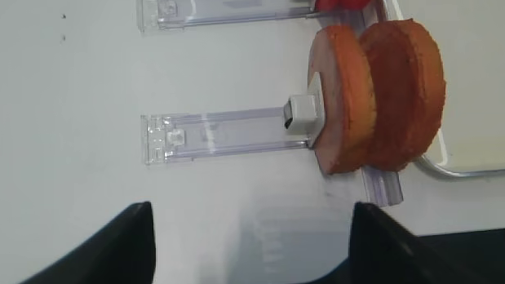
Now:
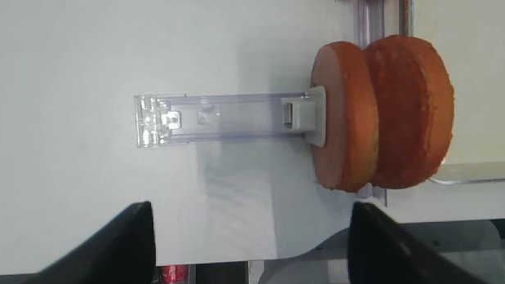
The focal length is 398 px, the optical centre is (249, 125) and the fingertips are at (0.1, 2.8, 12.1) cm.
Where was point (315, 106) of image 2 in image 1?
[313, 98]
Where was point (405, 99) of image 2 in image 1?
[394, 63]
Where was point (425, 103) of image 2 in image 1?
[412, 55]
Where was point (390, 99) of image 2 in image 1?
[381, 74]
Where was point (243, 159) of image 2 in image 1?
[248, 173]
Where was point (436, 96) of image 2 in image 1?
[421, 46]
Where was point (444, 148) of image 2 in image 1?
[440, 96]
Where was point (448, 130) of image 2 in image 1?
[440, 76]
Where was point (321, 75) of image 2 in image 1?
[314, 64]
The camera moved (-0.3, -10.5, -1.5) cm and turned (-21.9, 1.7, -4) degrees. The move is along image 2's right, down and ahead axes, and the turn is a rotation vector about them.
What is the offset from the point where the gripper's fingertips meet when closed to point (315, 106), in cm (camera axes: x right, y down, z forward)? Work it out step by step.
Match in image 1: (313, 98)
Lens distortion: small
With the camera's turn undone = (313, 98) rotated by (21.9, -1.7, 4) degrees = (314, -62)
Disparity in y = -62 − 106 = -168 px
Pixels from centre = -62 − 125 = -187 px
Depth = (focal length × move down − pixels from centre × move ahead) ÷ disparity = (398 × (-10.5) − (-187) × (-1.5)) ÷ (-168) = (-4179 − 280.5) ÷ (-168) = -4459.5 ÷ (-168) = 26.5 cm
Right of the camera = (x − centre x) × depth ÷ focal length = (315 − 249) × 26.5 ÷ 398 = 4.4 cm
Down from the camera = (y − centre y) × depth ÷ focal length = (106 − 125) × 26.5 ÷ 398 = -1.3 cm
From the fingertips = (right, down, depth) − fingertips = (4.4, -1.3, 26.5) − (0.1, 2.8, 12.1) = (4.3, -4.1, 14.4) cm
Would the fingertips close on that exact spot? no
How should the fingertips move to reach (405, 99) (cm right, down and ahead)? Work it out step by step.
Match in image 1: (394, 63)
Lens distortion: small
With the camera's turn undone = (394, 63) rotated by (21.9, -1.7, 4) degrees = (410, -98)
Disparity in y = -98 − 99 = -197 px
Pixels from centre = -98 − 125 = -223 px
Depth = (focal length × move down − pixels from centre × move ahead) ÷ disparity = (398 × (-10.5) − (-223) × (-1.5)) ÷ (-197) = (-4179 − 334.5) ÷ (-197) = -4513.5 ÷ (-197) = 22.9 cm
Right of the camera = (x − centre x) × depth ÷ focal length = (405 − 249) × 22.9 ÷ 398 = 9.0 cm
Down from the camera = (y − centre y) × depth ÷ focal length = (99 − 125) × 22.9 ÷ 398 = -1.5 cm
From the fingertips = (right, down, depth) − fingertips = (9.0, -1.5, 22.9) − (0.1, 2.8, 12.1) = (8.9, -4.3, 10.8) cm
Would the fingertips close on that exact spot? no
